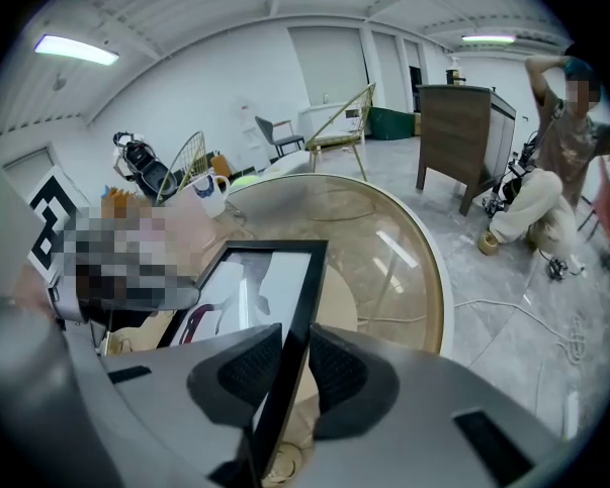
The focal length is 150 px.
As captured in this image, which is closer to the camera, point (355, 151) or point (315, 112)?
point (355, 151)

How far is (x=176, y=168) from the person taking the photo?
2.168 m

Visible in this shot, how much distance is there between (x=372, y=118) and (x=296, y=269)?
11.605 feet

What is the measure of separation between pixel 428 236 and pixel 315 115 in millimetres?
2789

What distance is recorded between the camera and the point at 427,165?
2.868 ft

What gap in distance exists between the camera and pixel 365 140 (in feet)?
9.015

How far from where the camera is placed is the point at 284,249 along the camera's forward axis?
0.147 meters

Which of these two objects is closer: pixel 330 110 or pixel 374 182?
pixel 374 182

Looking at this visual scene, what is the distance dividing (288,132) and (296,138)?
0.874 metres

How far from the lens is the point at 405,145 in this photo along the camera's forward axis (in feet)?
6.943

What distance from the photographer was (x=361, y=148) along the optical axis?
7.599ft

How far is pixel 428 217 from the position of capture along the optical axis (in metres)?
0.798

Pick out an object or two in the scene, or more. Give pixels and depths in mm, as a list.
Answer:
- white mug (210, 189): 293 mm

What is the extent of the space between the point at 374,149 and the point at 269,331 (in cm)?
284.2

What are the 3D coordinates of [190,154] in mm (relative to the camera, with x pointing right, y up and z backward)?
(-2014, 1647, -2128)

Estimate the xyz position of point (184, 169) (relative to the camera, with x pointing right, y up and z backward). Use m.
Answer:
(-2.177, 1.408, -2.205)

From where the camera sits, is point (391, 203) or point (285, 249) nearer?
point (285, 249)

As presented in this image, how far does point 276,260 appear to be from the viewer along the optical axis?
142 mm
